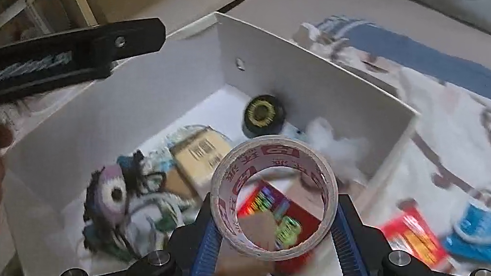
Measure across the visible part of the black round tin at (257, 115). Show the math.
Real size ~ 4.8 cm
Endpoints: (242, 118), (285, 112)
Size in the image = sqrt((285 - 242)**2 + (118 - 112)**2) = 43 px
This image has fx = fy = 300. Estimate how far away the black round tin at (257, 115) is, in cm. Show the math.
Distance = focal length * real size / size in the image = 300 * 4.8 / 43 = 33.5 cm
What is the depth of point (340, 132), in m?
0.29
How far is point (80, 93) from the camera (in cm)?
28.8
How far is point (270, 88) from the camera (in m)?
0.34
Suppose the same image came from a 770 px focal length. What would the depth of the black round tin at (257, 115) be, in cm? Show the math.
Distance = focal length * real size / size in the image = 770 * 4.8 / 43 = 86.0 cm
